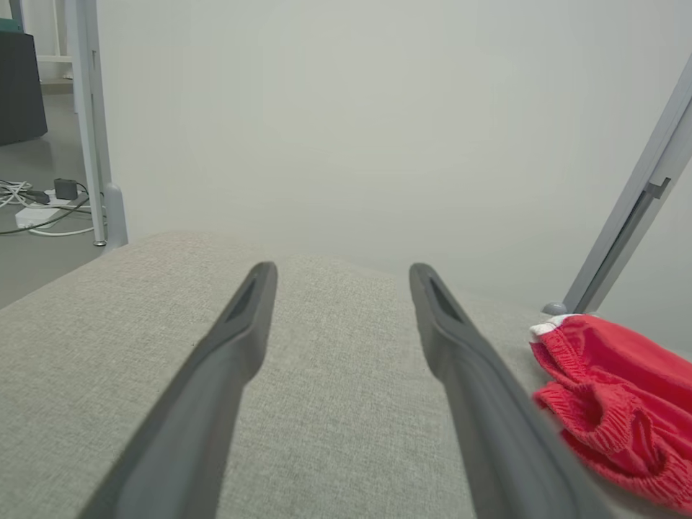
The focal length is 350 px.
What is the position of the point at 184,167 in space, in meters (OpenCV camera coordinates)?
(-0.341, -0.195, 0.746)

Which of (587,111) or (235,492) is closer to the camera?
(235,492)

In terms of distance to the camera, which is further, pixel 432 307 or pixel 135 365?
pixel 135 365

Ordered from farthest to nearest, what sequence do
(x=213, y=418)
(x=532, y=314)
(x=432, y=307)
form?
(x=532, y=314) > (x=432, y=307) > (x=213, y=418)

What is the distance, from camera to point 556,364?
0.27 m

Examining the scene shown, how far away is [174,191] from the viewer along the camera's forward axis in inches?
30.72

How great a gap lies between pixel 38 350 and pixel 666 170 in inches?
31.41

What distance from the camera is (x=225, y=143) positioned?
2.287ft

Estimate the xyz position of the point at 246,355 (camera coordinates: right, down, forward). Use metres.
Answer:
(-0.022, 0.021, 0.079)

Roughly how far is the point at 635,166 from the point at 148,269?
69.8 cm

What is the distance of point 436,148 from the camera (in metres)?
0.60

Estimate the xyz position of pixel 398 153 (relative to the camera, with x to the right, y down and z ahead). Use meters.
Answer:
(0.094, -0.189, 0.619)

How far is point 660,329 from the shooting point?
2.079 feet

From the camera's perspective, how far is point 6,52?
143.5 centimetres

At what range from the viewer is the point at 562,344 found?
0.27 m

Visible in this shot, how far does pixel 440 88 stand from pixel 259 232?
0.46 metres

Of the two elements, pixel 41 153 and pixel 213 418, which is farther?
pixel 41 153

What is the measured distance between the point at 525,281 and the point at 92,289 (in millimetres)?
664

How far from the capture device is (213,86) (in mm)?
652

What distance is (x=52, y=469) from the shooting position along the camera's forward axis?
0.574 feet

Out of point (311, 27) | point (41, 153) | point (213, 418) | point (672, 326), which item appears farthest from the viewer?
point (41, 153)

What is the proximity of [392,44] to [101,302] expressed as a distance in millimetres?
534

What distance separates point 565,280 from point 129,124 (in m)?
0.93
